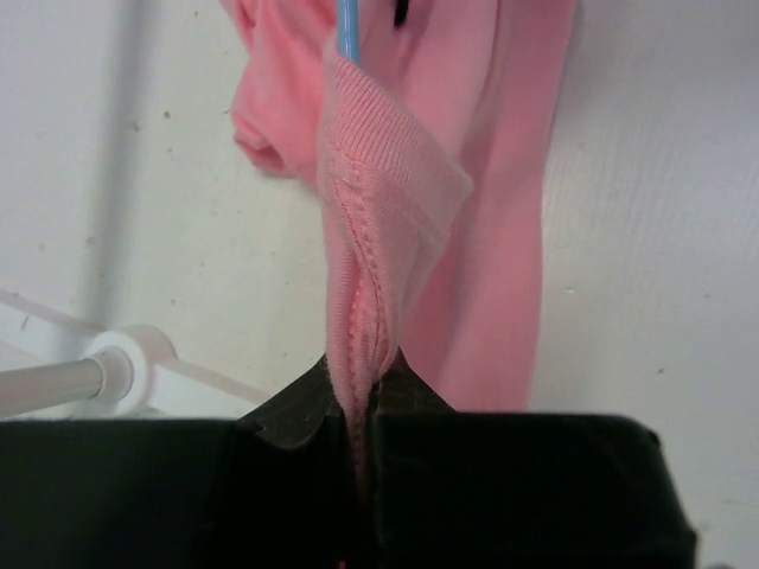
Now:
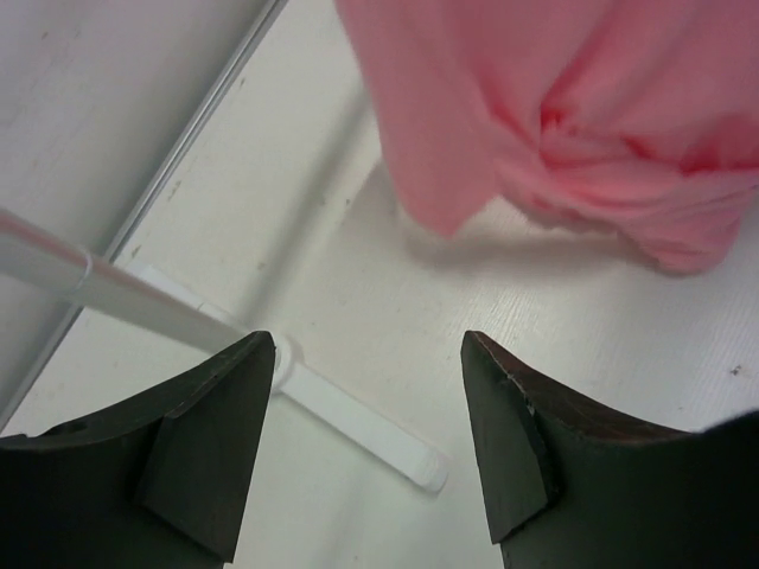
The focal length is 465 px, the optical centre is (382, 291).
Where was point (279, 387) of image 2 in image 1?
[146, 403]
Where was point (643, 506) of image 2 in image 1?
on the gripper
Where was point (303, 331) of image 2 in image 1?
[163, 316]
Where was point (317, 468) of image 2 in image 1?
hidden
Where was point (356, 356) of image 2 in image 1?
[236, 332]
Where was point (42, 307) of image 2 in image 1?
out of view
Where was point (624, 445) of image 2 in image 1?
on the gripper
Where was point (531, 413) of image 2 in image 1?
on the gripper
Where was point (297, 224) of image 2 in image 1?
[114, 169]
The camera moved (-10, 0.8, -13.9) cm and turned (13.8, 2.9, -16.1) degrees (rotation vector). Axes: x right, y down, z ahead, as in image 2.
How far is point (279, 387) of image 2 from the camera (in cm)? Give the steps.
In image 1: (146, 403)
Lens distortion: small
Corrected for the turn = (146, 403) rotated by (-13.8, -2.9, 16.1) degrees = (55, 451)
Parallax in x = 55 - 279 = -224 px
Pixels from centre = 55 - 382 = -327 px
Depth = (focal length × move right - pixels from centre × move ahead) / parallax = (465 × (-10) - (-327) × (-13.9)) / (-224) = (-4650 - 4545.3) / (-224) = -9195.3 / (-224) = 41.1 cm
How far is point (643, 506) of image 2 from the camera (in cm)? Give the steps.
In image 1: it moves with the camera, so can't triangulate
Depth ≈ 5.1 cm
